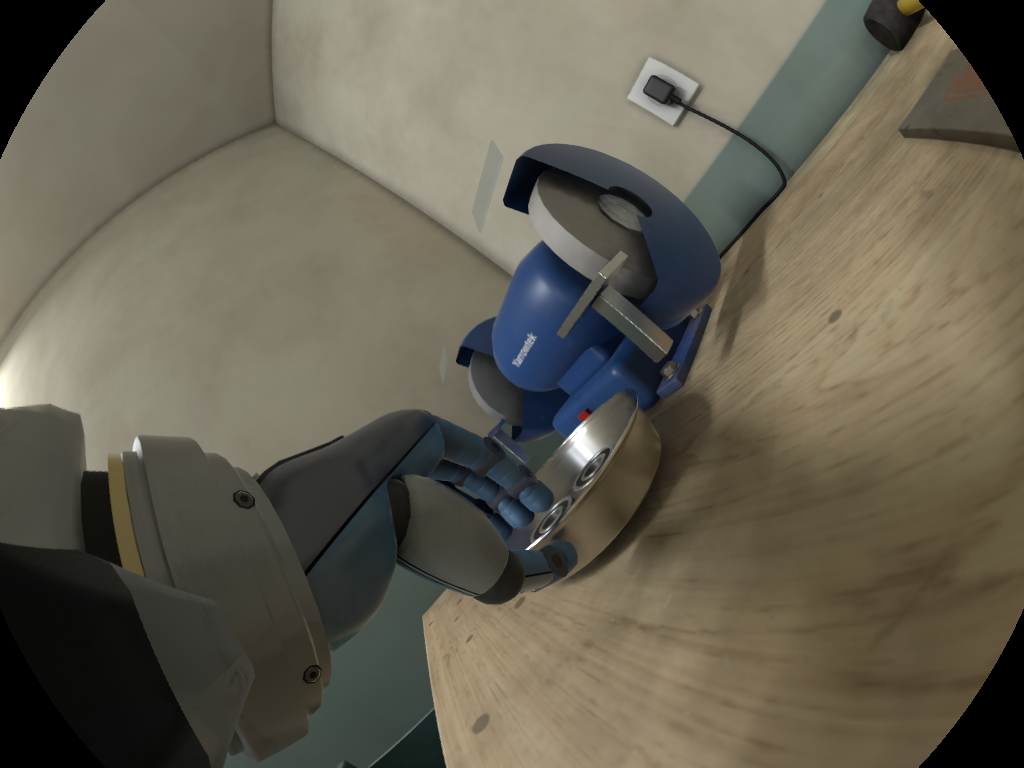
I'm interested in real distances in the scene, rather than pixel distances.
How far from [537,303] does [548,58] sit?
47.7cm

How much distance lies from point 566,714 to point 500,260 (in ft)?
2.670

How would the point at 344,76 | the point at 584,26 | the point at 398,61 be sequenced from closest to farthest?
the point at 584,26
the point at 398,61
the point at 344,76

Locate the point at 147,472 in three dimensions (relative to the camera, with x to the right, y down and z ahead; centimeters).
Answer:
(-5.1, 1.2, 2.6)

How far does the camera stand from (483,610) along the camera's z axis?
0.234 meters

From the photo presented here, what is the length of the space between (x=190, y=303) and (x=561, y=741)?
938mm

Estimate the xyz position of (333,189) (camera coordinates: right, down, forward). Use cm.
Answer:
(-52.3, -57.0, 77.8)

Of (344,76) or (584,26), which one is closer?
(584,26)

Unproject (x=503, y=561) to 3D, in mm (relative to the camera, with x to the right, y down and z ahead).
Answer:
(-2, 49, 84)

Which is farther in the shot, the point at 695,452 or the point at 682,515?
the point at 695,452

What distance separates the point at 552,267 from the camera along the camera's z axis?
0.905 ft

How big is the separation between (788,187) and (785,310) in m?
0.316

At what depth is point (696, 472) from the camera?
14.2 centimetres

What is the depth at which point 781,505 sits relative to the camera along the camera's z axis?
0.078 metres

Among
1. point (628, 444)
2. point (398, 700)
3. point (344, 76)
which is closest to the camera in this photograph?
point (628, 444)

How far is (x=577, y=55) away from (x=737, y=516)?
61.9 centimetres

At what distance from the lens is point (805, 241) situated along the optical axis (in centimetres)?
16.8

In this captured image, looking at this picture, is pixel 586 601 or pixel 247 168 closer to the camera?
pixel 586 601

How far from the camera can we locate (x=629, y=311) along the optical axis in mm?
193

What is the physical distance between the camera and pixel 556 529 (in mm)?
138

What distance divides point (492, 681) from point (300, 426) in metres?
0.523

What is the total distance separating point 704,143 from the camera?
0.346m

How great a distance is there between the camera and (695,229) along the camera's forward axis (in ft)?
0.802
